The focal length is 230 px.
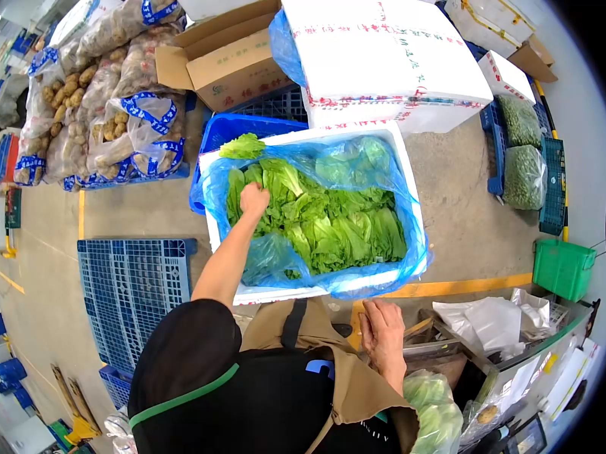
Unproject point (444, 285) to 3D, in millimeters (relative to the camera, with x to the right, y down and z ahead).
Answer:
(921, 362, 1262)

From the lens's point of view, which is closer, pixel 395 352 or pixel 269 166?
pixel 395 352

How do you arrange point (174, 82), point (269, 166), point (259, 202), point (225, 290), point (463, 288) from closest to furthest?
point (225, 290)
point (259, 202)
point (269, 166)
point (174, 82)
point (463, 288)

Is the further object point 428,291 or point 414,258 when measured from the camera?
point 428,291

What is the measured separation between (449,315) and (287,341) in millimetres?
1090

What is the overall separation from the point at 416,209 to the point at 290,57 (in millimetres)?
535

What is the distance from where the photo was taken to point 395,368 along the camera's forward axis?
32.1cm

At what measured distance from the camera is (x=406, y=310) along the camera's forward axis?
4.227 feet

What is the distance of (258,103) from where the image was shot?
1130 millimetres

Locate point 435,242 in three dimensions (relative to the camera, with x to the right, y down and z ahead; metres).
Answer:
(0.857, 0.094, 1.318)

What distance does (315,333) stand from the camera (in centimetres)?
43.3

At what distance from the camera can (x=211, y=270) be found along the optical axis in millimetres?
384

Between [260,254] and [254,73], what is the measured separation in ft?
2.600

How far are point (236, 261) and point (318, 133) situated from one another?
1.384ft

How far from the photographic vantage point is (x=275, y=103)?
1.137 metres

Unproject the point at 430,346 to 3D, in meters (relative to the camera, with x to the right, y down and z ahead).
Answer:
(0.568, 0.501, 0.796)

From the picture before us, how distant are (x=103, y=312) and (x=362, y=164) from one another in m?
1.955

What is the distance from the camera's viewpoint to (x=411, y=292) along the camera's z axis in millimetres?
1284

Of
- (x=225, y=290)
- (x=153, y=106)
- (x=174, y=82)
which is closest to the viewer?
(x=225, y=290)

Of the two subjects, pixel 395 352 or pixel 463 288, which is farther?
pixel 463 288

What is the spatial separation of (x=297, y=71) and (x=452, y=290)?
1.478 m

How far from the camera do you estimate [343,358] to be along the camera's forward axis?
244 millimetres

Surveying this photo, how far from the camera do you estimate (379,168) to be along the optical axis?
0.623 metres
